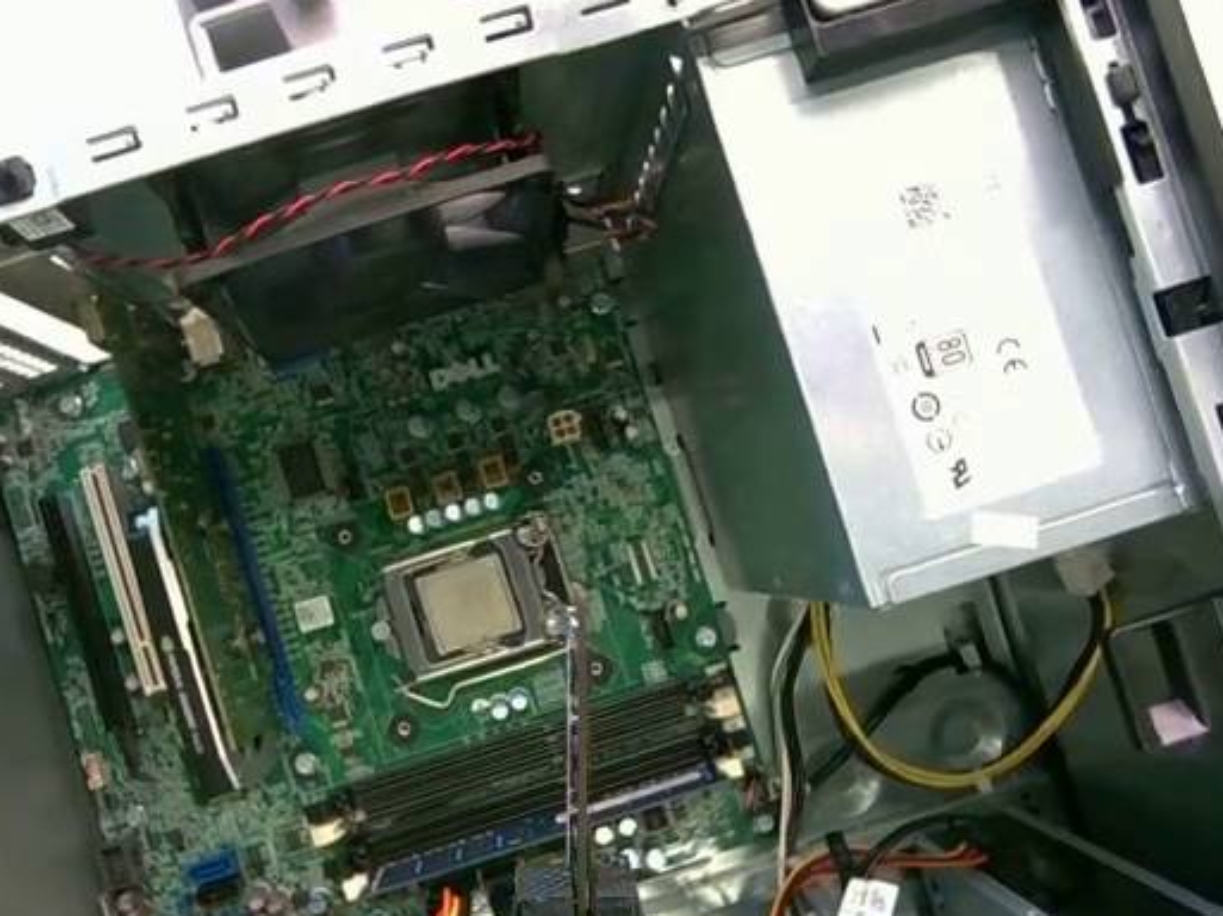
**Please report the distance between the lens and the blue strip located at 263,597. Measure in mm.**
Around 347 millimeters.

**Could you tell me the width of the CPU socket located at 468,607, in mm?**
About 47 millimeters.

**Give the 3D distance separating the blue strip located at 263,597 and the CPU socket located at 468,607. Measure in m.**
Just about 0.075 meters.

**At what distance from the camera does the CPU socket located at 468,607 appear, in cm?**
It's 35.0 centimeters away.

